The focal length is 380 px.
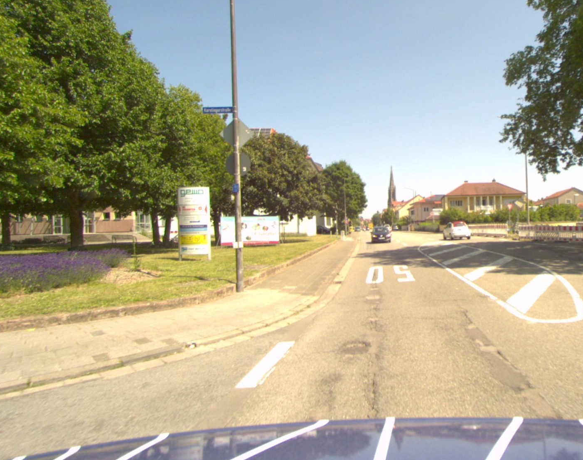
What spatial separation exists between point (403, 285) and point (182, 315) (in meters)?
5.56

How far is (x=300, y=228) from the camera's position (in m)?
51.5

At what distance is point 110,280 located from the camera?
37.5 feet

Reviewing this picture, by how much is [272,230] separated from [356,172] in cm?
4302

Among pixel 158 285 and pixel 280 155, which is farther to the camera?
pixel 280 155

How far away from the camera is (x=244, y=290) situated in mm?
10225

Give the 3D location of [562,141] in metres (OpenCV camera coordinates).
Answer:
(13.12, -4.36, 15.71)

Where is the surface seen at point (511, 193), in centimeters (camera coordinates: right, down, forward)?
(4148, -687, 6337)

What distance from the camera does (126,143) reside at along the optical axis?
18.3 meters

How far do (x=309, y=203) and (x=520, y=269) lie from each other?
21.1 metres

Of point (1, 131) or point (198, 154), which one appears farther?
point (198, 154)

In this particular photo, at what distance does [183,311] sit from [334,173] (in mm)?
55228

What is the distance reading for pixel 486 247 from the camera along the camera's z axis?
19.9m

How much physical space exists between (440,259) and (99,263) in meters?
12.3

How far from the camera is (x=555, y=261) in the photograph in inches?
475

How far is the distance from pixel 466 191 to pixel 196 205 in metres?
63.5

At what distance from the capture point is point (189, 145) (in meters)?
24.4

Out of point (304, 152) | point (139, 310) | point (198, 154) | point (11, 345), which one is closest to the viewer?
point (11, 345)

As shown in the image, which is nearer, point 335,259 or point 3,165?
point 3,165

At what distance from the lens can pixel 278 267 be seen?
45.8ft

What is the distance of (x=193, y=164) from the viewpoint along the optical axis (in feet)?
74.8

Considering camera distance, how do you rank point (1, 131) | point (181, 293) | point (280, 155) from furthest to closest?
point (280, 155), point (1, 131), point (181, 293)

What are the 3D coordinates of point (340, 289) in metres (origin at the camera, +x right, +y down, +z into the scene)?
(1.46, 1.68, 10.67)
